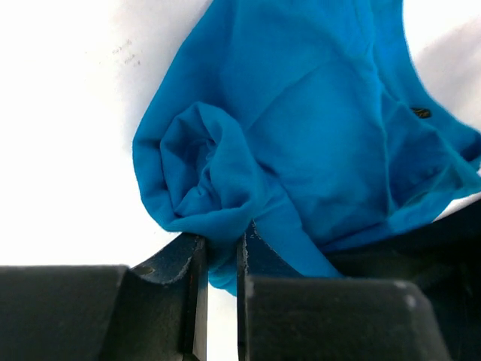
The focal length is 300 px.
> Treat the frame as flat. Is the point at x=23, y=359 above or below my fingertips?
below
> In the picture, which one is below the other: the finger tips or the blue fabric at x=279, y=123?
the finger tips
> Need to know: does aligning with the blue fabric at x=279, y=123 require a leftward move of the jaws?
no
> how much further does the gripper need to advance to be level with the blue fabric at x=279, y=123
1.7 in
